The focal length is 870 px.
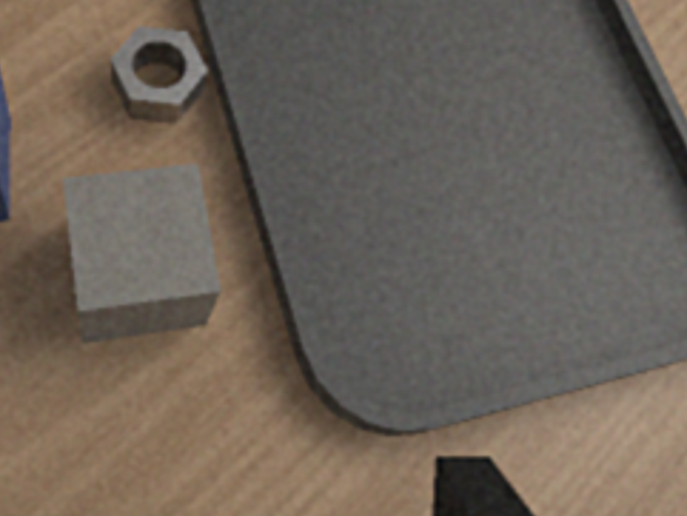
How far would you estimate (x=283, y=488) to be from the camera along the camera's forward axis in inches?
9.48

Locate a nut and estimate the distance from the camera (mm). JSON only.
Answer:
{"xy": [163, 55], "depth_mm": 267}

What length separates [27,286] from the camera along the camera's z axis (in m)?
0.239

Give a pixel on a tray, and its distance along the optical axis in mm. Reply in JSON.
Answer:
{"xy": [454, 138], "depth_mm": 286}

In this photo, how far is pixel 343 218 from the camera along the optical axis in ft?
0.877

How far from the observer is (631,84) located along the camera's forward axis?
1.019 ft

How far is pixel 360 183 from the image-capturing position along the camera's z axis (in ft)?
0.894

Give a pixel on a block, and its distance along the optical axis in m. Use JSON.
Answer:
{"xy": [141, 252], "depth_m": 0.214}

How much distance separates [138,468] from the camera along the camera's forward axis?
0.232 m

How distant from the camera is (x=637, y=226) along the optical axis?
29.2 centimetres
